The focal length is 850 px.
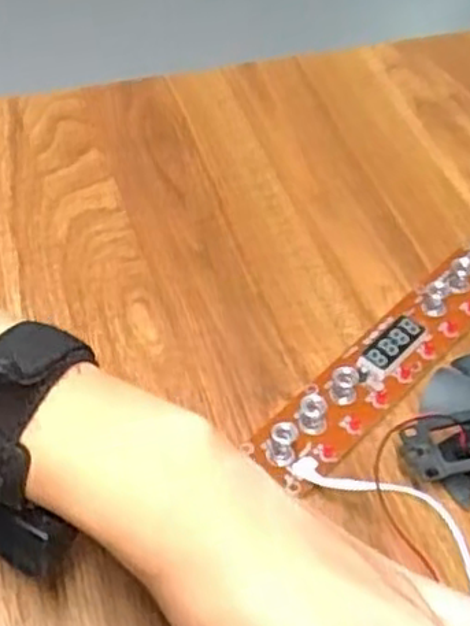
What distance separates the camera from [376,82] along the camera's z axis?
61.6 centimetres

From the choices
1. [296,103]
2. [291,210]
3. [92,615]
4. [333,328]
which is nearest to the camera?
[92,615]

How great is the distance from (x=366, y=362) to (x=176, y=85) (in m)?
0.247

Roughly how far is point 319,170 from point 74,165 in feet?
0.520

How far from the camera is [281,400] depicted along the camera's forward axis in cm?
45.2

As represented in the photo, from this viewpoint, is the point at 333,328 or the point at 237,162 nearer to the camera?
the point at 333,328

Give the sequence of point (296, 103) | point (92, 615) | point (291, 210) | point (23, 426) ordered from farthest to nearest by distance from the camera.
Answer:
1. point (296, 103)
2. point (291, 210)
3. point (92, 615)
4. point (23, 426)

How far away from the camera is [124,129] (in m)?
0.556

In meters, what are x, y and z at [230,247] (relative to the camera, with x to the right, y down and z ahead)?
(-0.003, -0.040, 0.512)

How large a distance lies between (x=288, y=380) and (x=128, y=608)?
0.145 meters

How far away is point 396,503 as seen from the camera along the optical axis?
1.391 feet

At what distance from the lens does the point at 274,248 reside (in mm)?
516

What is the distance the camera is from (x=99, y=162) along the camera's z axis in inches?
21.23

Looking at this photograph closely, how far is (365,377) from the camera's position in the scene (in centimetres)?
45.8

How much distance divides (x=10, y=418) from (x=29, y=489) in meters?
0.025

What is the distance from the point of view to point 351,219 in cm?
53.0

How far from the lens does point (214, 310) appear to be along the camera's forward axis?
48.3 centimetres

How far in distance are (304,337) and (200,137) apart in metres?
0.163

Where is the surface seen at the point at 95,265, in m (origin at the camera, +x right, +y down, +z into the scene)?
(-0.081, -0.028, 0.489)

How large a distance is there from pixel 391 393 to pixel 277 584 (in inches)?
7.86

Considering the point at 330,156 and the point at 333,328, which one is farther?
the point at 330,156

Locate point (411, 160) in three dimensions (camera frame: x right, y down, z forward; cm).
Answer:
(11.7, -10.2, 57.2)

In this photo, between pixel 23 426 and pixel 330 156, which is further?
pixel 330 156
